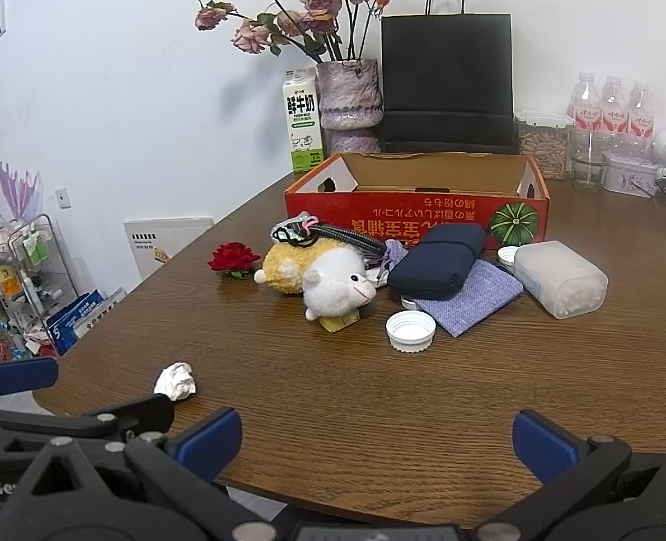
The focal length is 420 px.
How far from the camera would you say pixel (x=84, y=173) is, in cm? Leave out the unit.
138.7
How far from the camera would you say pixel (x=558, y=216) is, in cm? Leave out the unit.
57.0
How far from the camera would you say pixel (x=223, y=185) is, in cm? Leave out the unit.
118.1
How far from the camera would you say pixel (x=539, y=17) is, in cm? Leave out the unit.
67.7
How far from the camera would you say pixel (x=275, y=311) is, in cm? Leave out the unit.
43.3
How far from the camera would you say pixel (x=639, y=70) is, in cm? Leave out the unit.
63.1
